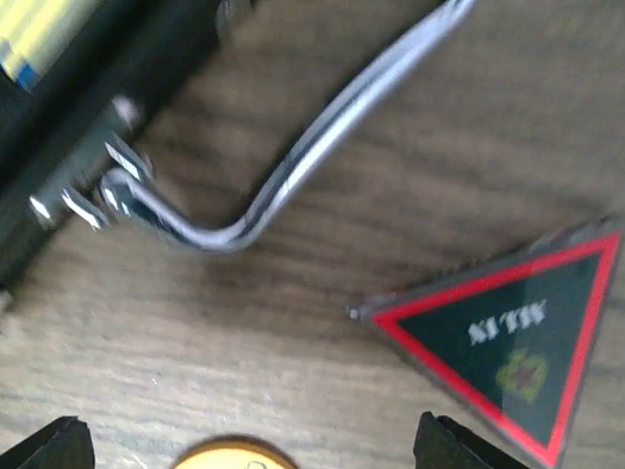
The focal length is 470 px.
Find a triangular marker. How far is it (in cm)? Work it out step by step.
Location: (502, 331)
Endpoints: (453, 392), (586, 226)
Size in the image = sqrt((586 - 453)**2 + (392 - 226)**2) = 213 px
Physical size ~ 5.5 cm
Distance from the camera = focal length * physical size / size in the image = 470 * 5.5 / 213 = 12.1 cm
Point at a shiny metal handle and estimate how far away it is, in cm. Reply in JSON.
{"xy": [130, 194], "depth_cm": 10.4}
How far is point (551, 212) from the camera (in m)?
0.12
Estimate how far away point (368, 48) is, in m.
0.12
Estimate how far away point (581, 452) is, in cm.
12.7
